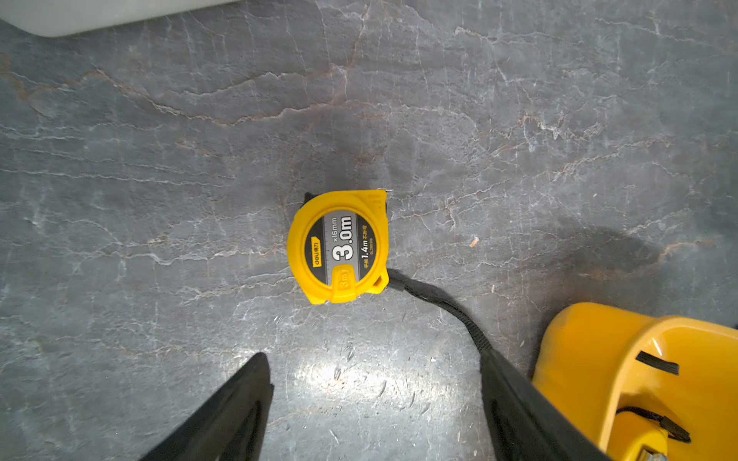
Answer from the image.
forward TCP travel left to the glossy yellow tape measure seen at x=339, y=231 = 0.063 metres
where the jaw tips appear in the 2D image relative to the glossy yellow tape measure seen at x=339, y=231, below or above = below
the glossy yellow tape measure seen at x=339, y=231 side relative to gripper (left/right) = left
